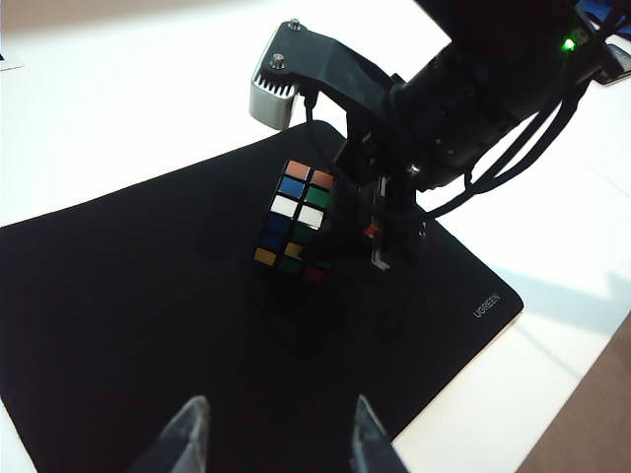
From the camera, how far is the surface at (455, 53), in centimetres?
22.6 cm
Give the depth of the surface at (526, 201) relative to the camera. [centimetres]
50.3 cm
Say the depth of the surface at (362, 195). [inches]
10.3 in
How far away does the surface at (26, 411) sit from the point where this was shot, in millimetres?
261 mm
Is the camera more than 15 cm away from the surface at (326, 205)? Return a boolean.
true
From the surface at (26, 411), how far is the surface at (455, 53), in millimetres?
310 mm
